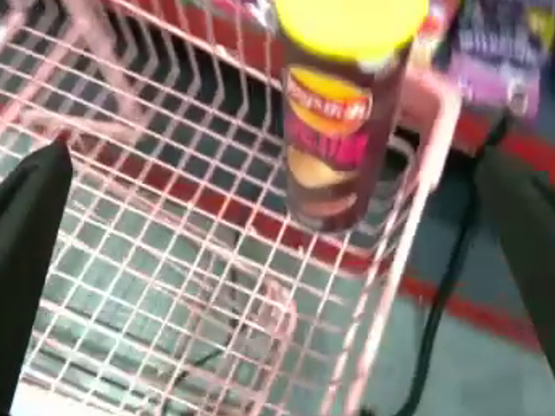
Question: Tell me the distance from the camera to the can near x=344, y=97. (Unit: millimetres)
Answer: About 266 millimetres.

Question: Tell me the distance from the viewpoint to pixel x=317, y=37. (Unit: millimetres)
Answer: About 240 millimetres.

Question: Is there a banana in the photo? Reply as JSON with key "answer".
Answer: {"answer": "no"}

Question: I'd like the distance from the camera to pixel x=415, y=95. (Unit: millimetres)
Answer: About 350 millimetres.

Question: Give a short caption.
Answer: Snack canister in a wire basket

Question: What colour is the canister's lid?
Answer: Yellow

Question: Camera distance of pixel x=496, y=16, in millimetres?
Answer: About 644 millimetres.

